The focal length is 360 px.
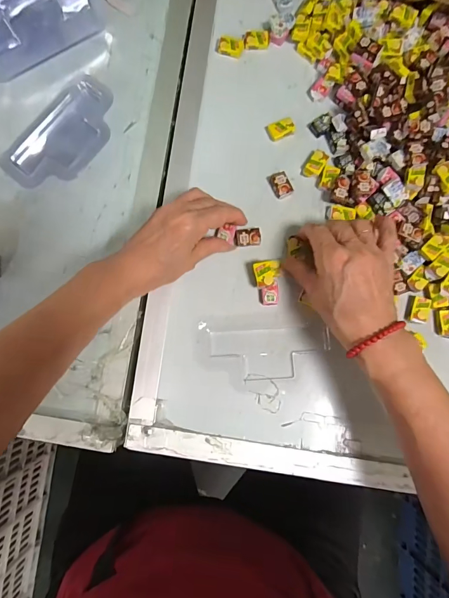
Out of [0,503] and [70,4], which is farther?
[0,503]

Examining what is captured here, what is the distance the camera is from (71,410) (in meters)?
0.357

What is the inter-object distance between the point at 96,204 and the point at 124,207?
0.031 m

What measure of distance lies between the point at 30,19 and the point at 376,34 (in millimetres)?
361

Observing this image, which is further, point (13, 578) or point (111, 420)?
point (13, 578)

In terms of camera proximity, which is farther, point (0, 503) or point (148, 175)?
point (0, 503)

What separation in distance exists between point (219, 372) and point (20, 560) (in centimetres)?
93.0

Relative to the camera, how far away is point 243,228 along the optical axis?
0.379 metres

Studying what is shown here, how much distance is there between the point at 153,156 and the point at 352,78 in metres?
0.225

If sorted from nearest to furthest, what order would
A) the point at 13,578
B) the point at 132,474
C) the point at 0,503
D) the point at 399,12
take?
the point at 399,12 < the point at 132,474 < the point at 0,503 < the point at 13,578

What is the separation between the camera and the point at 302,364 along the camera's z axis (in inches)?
14.38

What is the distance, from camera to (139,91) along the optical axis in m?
0.405

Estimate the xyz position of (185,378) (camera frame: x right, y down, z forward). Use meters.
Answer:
(-0.040, 0.081, 0.364)

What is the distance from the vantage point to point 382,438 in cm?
35.6

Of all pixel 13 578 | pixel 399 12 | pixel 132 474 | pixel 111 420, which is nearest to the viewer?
pixel 111 420

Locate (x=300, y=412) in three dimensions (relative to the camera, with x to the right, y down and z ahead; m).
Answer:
(0.075, 0.113, 0.360)

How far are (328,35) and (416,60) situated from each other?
98 millimetres

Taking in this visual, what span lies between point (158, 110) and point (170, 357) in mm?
276

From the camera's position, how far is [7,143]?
39.5 cm

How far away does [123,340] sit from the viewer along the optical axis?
0.366 m

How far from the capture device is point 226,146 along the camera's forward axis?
0.398m

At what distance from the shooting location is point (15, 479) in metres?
0.811

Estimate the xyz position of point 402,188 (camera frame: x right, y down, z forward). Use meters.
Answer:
(0.177, -0.111, 0.368)
